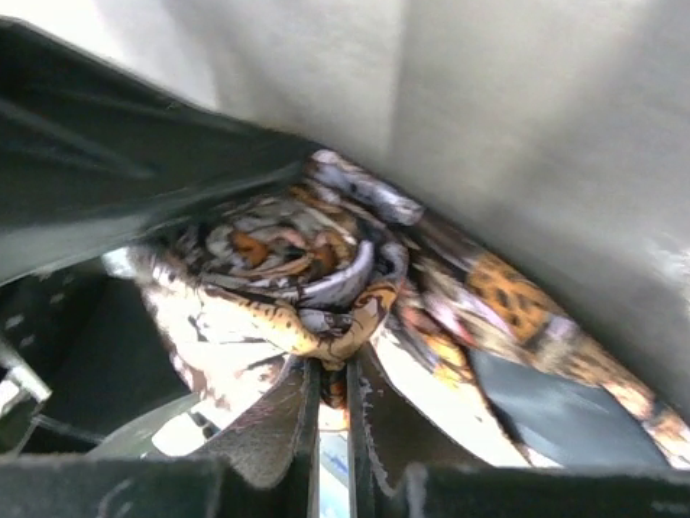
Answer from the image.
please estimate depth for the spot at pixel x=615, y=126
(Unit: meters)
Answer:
0.081 meters.
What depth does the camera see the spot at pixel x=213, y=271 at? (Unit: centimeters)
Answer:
13.2 centimeters.
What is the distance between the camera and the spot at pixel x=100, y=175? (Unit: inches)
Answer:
4.9 inches.
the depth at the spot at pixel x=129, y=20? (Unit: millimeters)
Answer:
169 millimeters.
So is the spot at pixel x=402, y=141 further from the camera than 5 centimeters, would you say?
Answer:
Yep.
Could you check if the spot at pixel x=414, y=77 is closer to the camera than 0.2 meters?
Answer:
Yep.
